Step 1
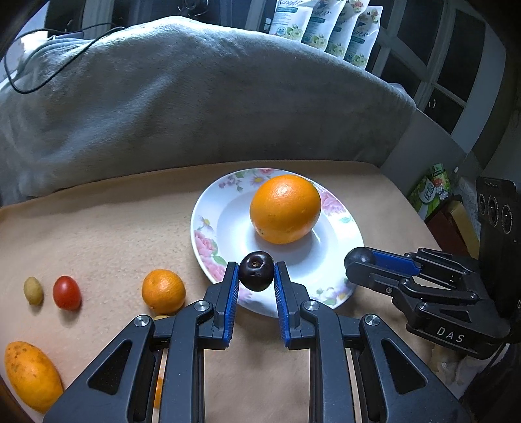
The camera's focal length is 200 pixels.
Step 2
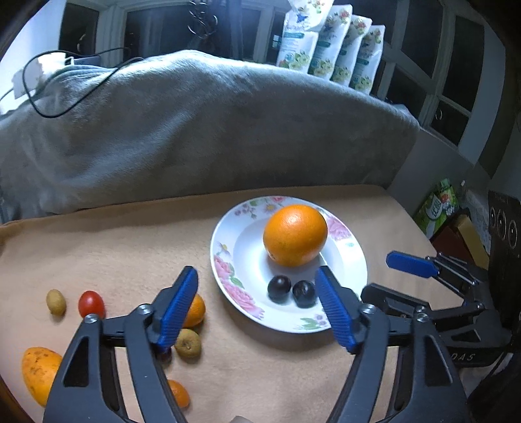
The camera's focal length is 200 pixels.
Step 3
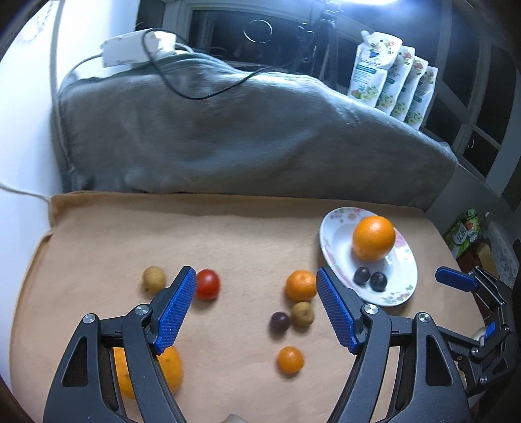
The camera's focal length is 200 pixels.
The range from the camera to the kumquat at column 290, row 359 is 149 mm.
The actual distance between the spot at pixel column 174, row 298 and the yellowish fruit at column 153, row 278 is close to 127 mm.
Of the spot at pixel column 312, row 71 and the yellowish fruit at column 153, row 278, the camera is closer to the yellowish fruit at column 153, row 278.
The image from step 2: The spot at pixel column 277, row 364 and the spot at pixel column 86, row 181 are 287 mm apart.
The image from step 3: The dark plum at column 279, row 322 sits 177 mm from the camera.
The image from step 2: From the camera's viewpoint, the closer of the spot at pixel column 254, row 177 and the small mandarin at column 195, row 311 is the small mandarin at column 195, row 311.
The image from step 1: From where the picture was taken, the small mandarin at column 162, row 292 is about 129 mm away.
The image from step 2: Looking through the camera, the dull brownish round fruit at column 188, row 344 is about 134 mm away.
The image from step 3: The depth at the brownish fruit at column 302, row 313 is 185 mm.
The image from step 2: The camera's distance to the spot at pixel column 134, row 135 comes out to 177 mm.
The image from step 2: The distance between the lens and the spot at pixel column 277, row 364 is 146 mm.
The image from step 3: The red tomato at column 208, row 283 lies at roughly 189 mm from the camera.
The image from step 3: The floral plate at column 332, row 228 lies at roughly 281 mm from the camera.
